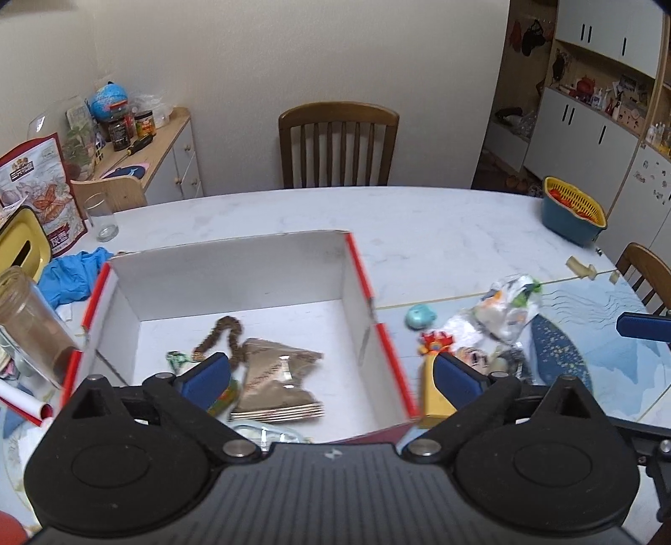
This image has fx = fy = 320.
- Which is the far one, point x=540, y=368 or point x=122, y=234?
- Point x=122, y=234.
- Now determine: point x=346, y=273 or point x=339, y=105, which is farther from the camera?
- Point x=339, y=105.
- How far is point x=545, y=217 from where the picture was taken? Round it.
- Roughly 57cm.
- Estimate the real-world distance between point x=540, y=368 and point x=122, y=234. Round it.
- Roughly 72cm.
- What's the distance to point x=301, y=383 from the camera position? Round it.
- Roughly 32cm.
